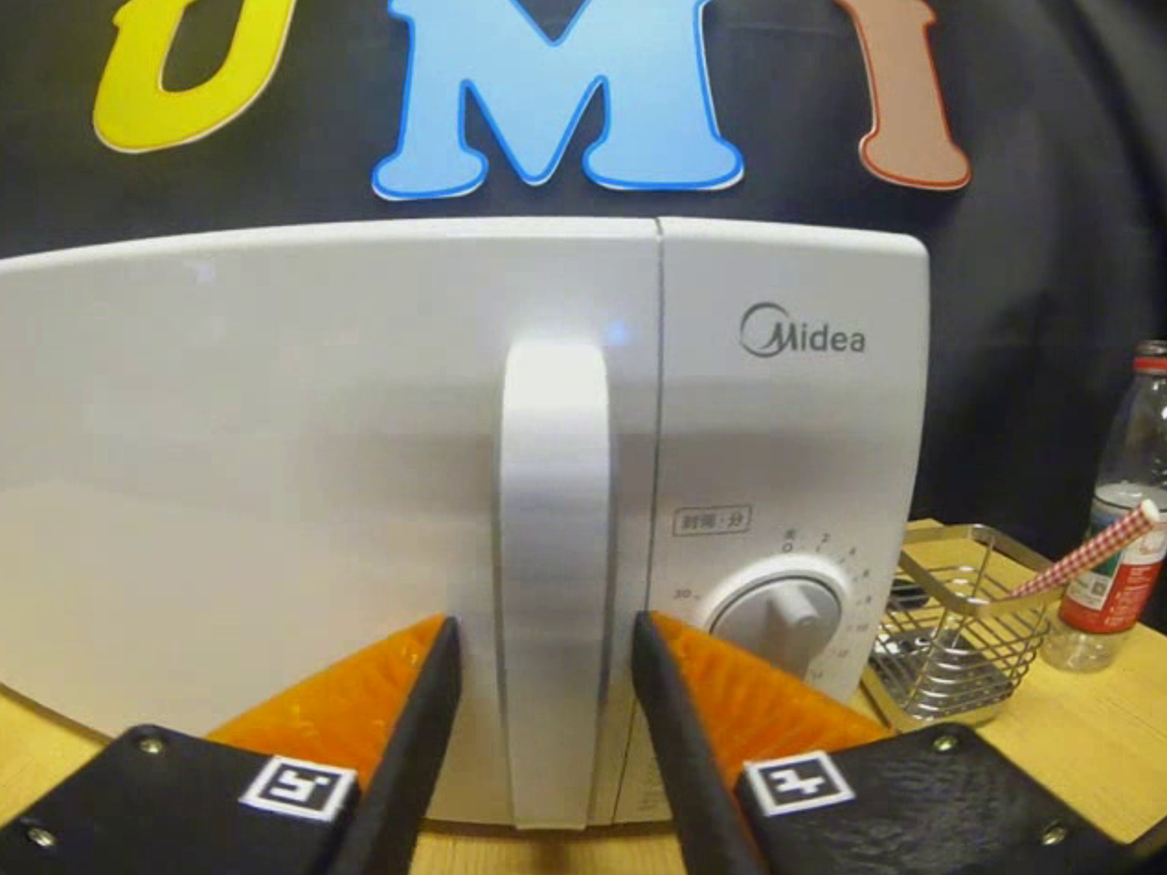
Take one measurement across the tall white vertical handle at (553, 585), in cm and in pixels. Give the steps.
Physical size ~ 2.0 cm
Edge pixels: (497, 585), (607, 585)
Size in the image = 607 - 497 = 110 px
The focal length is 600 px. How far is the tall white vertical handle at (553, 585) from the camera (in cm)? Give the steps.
Depth = focal length * physical size / size in the image = 600 * 2.0 / 110 = 10.9 cm
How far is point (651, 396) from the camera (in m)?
0.131
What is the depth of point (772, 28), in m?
0.469
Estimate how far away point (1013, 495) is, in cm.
51.4
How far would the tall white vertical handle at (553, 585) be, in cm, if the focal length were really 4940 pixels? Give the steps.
Depth = focal length * physical size / size in the image = 4940 * 2.0 / 110 = 89.8 cm
